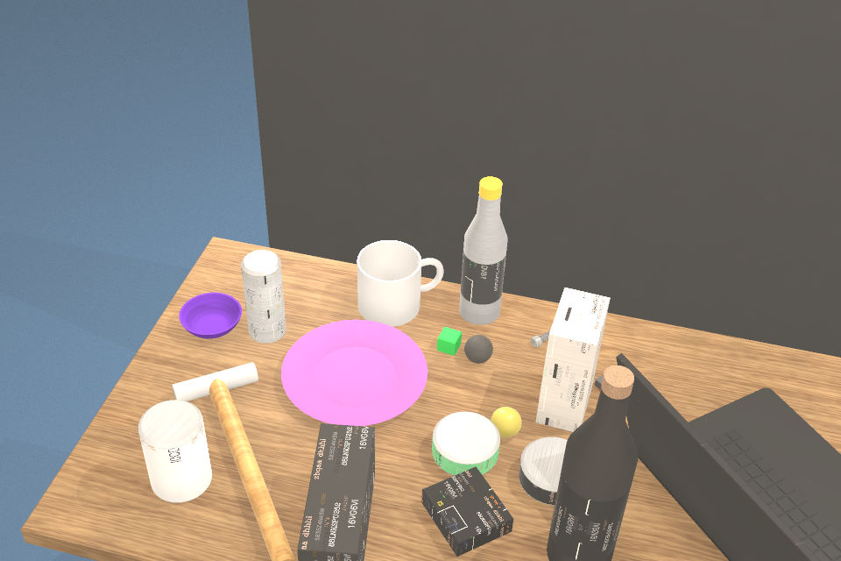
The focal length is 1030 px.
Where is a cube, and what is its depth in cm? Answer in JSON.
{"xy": [448, 341], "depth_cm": 143.2}
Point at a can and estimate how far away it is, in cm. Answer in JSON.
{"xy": [465, 443], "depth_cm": 128.5}
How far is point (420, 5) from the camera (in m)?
1.544
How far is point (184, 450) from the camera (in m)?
1.187
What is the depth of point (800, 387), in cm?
142.1
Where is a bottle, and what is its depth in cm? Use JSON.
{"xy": [484, 258], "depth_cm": 141.2}
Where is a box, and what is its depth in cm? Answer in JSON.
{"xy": [467, 511], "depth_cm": 121.7}
